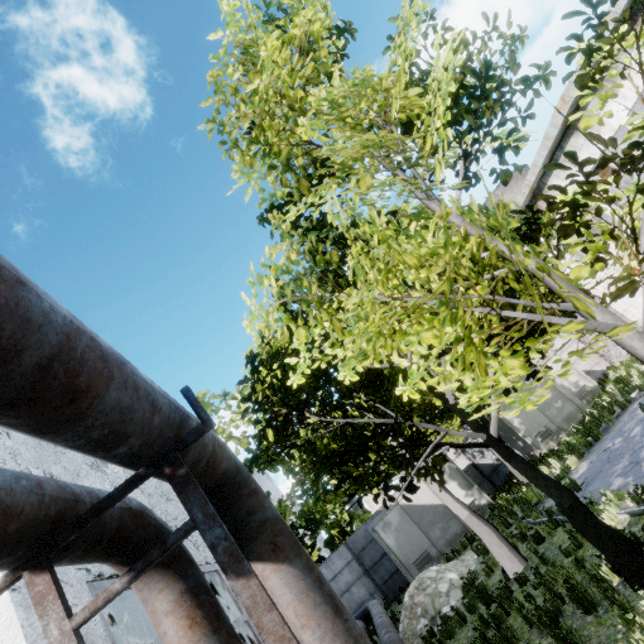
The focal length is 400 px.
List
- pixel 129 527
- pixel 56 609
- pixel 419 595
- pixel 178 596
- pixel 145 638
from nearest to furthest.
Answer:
1. pixel 56 609
2. pixel 129 527
3. pixel 178 596
4. pixel 419 595
5. pixel 145 638

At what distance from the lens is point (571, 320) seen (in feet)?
12.8

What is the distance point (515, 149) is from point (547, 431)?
20586 millimetres

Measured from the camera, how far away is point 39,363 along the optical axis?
1.58m

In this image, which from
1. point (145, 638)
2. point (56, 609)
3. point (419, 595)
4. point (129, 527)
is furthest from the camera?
point (145, 638)

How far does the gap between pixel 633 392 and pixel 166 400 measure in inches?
816

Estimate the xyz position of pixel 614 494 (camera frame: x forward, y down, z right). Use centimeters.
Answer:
(1019, 424, 717)

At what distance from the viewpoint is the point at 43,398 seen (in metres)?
1.68

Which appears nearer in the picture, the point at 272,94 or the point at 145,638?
the point at 272,94

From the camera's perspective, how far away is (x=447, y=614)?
13210 mm

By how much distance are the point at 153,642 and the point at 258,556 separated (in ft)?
65.1

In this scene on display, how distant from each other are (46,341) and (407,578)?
2328 centimetres

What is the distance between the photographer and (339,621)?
12.1 ft

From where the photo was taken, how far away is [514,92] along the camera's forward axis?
4.60 metres

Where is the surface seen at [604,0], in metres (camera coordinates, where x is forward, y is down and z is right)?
(3.15, -2.44, 2.14)

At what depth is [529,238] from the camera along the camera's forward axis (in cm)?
556

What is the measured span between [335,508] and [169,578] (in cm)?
2968

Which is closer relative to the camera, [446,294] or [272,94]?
[446,294]

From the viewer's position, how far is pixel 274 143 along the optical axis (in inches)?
200

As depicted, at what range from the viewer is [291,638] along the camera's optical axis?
7.40 ft

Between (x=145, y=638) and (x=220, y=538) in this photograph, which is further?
(x=145, y=638)

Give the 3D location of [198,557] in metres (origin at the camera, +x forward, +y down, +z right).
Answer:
(8.37, 4.93, -2.60)

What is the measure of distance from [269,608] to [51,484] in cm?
170
